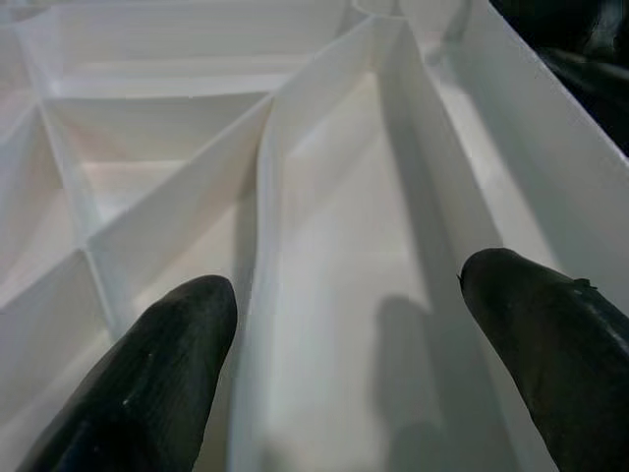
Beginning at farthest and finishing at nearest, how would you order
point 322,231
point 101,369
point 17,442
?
point 322,231
point 17,442
point 101,369

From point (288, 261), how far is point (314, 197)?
0.100 feet

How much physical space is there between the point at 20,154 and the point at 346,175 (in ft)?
0.384

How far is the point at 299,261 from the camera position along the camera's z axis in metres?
0.131

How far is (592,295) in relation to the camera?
6.8 centimetres

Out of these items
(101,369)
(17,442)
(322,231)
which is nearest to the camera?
(101,369)

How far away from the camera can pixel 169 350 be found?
66 millimetres

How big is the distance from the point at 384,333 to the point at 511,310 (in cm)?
4.3

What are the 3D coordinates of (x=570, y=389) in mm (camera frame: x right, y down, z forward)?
(40, 25, 63)

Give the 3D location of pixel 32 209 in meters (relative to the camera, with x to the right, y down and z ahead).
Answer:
(-0.100, -0.009, 0.138)

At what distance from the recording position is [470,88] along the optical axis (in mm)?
176

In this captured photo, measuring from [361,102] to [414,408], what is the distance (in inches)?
5.23

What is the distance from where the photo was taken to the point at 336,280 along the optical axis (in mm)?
127

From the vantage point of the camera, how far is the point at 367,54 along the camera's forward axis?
18.8 centimetres

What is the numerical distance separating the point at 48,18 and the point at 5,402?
0.181 metres

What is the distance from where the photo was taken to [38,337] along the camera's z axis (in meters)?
0.096

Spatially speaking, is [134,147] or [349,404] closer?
[349,404]

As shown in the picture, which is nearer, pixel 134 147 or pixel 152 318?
pixel 152 318

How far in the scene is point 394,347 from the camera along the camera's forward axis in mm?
113

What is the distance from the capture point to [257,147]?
14.1cm

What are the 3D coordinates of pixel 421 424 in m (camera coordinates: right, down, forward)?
(0.025, 0.047, 0.098)

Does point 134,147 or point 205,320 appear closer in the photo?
point 205,320

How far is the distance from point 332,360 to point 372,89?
0.131 metres
